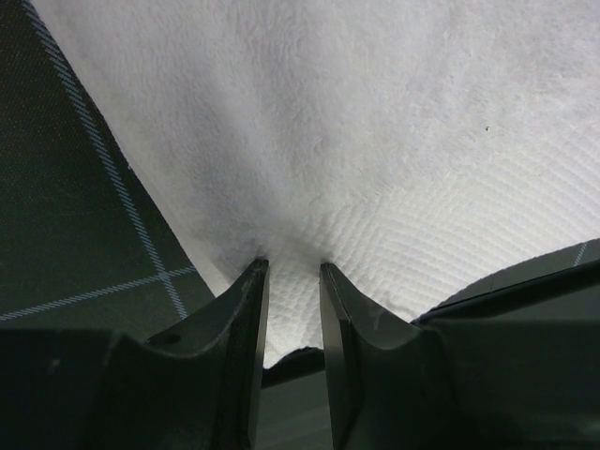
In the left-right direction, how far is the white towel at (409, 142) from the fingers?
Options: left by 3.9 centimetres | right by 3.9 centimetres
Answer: right by 3.9 centimetres
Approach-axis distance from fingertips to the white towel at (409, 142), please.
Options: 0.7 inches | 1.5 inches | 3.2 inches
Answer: 0.7 inches
